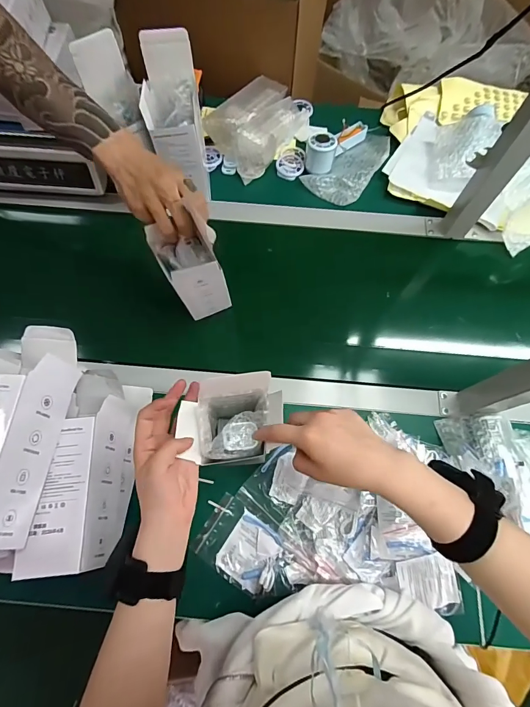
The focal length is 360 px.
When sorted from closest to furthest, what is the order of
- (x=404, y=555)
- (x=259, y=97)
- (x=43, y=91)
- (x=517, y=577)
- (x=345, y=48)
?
(x=517, y=577), (x=43, y=91), (x=404, y=555), (x=259, y=97), (x=345, y=48)

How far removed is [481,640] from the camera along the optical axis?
18.39 inches

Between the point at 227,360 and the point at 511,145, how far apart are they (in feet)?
2.04

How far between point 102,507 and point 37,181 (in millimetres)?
605

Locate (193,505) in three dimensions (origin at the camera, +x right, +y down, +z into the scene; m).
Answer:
(-0.073, 0.155, 0.367)

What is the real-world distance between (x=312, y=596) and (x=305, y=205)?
2.127ft

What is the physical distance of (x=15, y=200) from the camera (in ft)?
2.33

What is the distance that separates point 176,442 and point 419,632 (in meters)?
0.34

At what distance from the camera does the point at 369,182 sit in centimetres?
70.5

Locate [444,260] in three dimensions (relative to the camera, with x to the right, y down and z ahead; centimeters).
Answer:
(38.6, -20.1, 77.4)

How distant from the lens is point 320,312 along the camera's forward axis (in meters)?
0.82

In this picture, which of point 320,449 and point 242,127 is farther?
point 242,127

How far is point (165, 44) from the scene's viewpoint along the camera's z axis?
20.01 inches

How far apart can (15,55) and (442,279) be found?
3.596ft

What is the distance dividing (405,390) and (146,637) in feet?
1.63

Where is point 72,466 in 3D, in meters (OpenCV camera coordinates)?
(-0.217, 0.128, 0.405)

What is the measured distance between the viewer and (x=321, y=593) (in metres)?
0.43

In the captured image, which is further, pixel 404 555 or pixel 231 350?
pixel 231 350

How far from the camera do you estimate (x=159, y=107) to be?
0.56 m

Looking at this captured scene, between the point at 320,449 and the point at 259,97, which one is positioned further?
the point at 259,97

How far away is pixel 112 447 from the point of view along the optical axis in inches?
17.68

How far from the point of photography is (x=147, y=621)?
1.091 feet

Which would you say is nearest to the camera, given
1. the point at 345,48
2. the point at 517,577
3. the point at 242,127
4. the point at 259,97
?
the point at 517,577
